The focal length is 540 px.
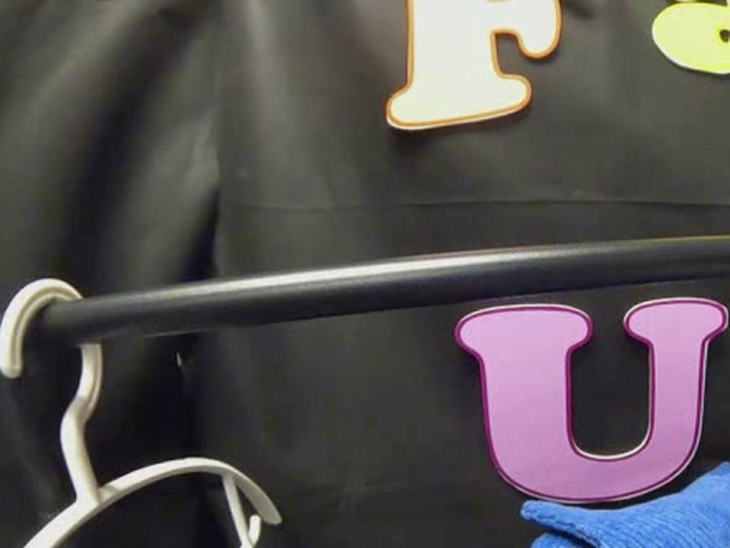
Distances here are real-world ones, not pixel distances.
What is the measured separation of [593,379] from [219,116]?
1.904 ft

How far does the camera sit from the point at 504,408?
0.57 meters

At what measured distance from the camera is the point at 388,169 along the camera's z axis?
593 mm

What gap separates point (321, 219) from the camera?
59.7 cm

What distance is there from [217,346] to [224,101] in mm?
330

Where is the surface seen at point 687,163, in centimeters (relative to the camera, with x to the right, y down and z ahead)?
(36.0, -16.0, 52.0)

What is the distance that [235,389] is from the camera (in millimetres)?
567

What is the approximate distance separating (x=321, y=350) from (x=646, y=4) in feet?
2.08

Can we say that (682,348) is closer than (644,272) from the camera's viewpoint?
No

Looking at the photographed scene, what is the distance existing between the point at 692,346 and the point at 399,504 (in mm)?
410

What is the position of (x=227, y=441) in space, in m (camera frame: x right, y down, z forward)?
(-0.167, 0.199, 0.560)

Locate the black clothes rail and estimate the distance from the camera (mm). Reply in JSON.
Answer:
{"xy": [446, 277], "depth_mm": 162}

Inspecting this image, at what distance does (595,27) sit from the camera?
1.813 feet

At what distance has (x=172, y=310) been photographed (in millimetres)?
163

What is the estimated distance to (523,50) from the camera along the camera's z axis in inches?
22.11

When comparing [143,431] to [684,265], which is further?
[143,431]

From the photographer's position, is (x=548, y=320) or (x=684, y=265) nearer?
(x=684, y=265)

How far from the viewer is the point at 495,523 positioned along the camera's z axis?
559 mm
